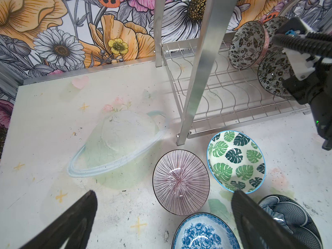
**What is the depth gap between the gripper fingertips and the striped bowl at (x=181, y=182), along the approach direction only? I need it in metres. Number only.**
0.163

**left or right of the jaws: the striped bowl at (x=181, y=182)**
right

